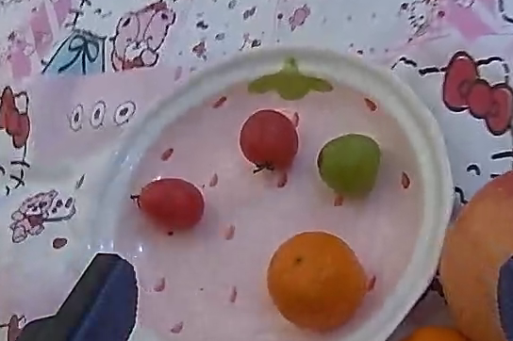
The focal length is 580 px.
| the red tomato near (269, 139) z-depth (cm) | 31.0 |
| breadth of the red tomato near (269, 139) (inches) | 1.2 |
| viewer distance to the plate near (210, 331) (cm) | 27.4 |
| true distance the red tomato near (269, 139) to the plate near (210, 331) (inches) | 4.1 |
